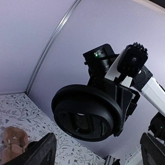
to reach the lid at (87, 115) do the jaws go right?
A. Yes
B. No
B
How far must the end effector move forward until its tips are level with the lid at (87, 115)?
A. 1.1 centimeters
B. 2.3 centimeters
B
